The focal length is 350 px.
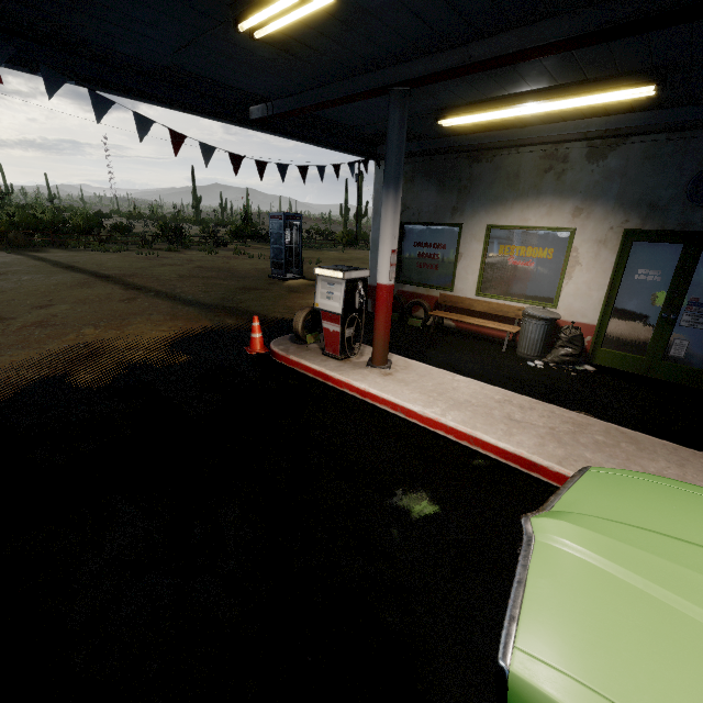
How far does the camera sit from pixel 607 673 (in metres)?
1.29

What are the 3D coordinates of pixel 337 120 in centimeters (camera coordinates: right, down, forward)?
(-27, -449, 683)

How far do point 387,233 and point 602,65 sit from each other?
10.2ft

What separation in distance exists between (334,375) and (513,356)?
4015 mm

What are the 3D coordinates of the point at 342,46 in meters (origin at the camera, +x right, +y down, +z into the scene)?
(-0.11, -3.45, 3.98)

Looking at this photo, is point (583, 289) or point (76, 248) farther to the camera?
point (76, 248)

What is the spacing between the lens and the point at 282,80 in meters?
5.02

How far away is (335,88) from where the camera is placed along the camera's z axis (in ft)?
16.4

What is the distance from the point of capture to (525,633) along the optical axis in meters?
1.49

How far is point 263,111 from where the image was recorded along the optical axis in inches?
239

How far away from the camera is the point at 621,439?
13.4 ft

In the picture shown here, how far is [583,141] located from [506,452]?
19.7 ft

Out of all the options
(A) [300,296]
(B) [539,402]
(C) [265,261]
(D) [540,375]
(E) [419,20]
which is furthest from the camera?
(C) [265,261]

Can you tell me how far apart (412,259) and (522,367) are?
409 cm

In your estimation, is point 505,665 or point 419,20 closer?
point 505,665

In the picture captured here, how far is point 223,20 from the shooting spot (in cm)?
356

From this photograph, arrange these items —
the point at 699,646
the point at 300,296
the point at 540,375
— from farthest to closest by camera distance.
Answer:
1. the point at 300,296
2. the point at 540,375
3. the point at 699,646

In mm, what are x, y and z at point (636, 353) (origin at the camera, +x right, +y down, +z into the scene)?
(5347, 31, 6594)

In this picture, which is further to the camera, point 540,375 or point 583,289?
point 583,289

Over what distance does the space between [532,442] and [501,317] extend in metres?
4.64

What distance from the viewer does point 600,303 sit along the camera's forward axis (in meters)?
6.71

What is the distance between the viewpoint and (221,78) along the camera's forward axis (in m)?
5.05

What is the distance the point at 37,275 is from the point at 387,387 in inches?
565
